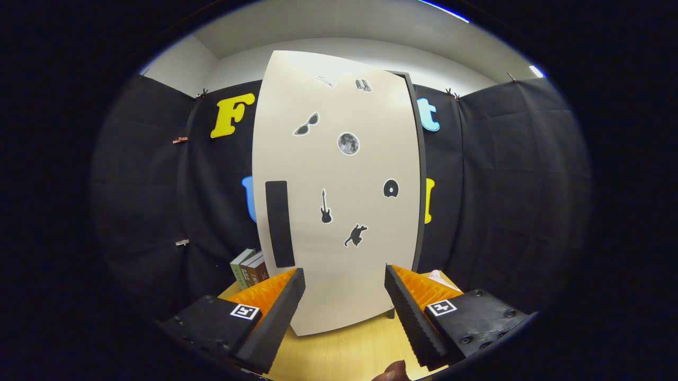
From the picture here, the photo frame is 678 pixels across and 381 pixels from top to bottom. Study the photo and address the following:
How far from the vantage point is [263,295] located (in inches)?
3.65

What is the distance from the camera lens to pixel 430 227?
3.215 ft

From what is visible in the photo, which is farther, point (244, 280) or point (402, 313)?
point (244, 280)

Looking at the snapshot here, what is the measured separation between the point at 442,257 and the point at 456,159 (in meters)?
0.782

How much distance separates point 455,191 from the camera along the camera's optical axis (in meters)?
0.945

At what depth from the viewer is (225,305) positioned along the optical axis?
0.064 m

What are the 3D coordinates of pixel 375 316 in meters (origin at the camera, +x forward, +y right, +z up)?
(0.474, 0.119, -0.492)

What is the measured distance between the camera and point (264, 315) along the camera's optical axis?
7.2cm

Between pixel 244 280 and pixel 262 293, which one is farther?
pixel 244 280

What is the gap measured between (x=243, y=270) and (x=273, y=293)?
505 mm

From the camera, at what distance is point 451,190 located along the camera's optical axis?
94.3cm

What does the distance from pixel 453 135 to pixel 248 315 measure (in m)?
1.231

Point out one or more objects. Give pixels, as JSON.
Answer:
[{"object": "cabinet door", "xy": [339, 211]}]

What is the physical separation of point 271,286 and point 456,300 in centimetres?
12.6

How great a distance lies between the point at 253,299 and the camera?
86 millimetres

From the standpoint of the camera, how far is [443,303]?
67 millimetres

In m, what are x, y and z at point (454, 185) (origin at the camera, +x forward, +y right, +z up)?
(0.938, 0.710, 0.088)
